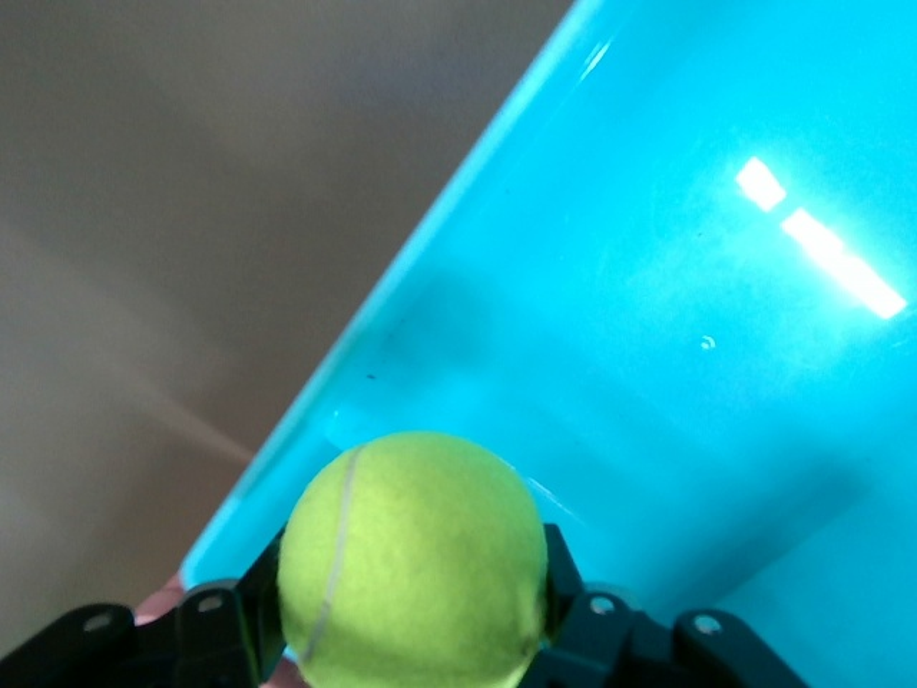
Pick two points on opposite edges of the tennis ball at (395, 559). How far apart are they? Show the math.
Physical span: about 6.2 cm
Endpoints: (280, 559), (546, 559)
Apparent span = 546 - 280 = 266 px
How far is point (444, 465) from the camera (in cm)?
13.3
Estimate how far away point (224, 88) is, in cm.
19.0
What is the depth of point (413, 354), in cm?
21.9
